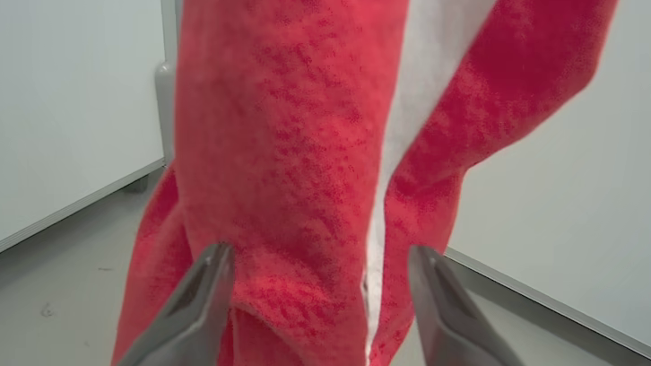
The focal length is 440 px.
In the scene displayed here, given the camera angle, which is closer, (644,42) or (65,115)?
(644,42)

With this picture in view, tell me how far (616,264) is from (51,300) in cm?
78.1

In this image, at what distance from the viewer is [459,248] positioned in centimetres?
70.1

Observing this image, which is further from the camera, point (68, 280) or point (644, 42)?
point (68, 280)

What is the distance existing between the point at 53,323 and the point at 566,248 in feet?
2.343

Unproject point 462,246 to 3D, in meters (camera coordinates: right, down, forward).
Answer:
(0.215, 0.101, 0.699)

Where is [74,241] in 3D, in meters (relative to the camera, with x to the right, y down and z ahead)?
(-0.409, 0.096, 0.691)

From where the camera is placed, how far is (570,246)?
613 mm

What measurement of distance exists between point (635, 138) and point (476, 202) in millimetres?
206

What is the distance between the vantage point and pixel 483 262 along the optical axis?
2.267 ft

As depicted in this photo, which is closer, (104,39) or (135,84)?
(104,39)

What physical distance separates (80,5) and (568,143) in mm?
622

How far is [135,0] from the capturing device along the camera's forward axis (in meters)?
0.598

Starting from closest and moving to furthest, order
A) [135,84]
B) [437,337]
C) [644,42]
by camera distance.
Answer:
1. [437,337]
2. [644,42]
3. [135,84]

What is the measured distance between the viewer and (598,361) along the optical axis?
67.0cm

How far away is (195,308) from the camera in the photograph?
8.3cm

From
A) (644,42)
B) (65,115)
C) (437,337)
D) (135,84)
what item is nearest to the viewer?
(437,337)

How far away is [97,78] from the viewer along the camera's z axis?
0.594 meters

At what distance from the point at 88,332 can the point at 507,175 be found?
2.003 ft

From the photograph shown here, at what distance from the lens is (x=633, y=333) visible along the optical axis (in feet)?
2.019

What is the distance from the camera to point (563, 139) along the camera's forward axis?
1.848ft

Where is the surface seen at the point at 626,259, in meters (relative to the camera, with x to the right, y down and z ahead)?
(0.394, 0.101, 0.582)

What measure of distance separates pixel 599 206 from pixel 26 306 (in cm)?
78.3
